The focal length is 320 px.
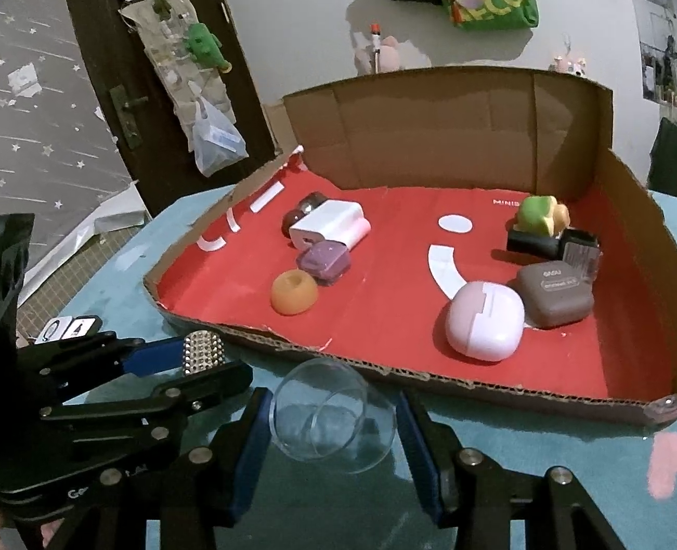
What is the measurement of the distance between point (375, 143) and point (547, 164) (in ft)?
0.625

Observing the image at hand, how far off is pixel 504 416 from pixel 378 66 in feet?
4.106

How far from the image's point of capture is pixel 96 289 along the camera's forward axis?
40.0cm

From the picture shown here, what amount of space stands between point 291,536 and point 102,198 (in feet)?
3.471

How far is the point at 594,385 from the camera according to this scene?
128 mm

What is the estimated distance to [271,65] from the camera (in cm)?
128.3

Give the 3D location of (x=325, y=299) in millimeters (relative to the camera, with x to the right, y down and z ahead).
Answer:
(-9, 18, 237)

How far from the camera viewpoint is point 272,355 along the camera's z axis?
0.204 m

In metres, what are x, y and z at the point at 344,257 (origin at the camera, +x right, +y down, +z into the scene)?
(0.005, -0.014, 0.252)

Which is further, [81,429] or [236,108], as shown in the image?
[236,108]

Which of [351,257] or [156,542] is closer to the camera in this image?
[156,542]

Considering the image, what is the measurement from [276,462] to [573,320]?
0.198 meters

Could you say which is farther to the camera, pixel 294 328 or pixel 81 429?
pixel 294 328

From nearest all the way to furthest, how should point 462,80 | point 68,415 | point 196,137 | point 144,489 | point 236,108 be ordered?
point 144,489 < point 68,415 < point 462,80 < point 196,137 < point 236,108

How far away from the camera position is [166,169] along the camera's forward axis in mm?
1037

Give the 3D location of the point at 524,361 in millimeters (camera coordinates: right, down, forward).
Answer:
(108, 46, 157)

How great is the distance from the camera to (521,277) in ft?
0.614

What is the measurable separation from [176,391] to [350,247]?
19.1 cm

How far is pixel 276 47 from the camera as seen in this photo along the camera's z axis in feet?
3.943

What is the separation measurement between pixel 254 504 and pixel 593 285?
0.879ft

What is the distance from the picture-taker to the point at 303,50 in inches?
46.41

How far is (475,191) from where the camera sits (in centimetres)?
32.1

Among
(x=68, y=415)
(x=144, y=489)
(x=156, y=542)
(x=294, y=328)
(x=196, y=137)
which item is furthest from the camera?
(x=196, y=137)
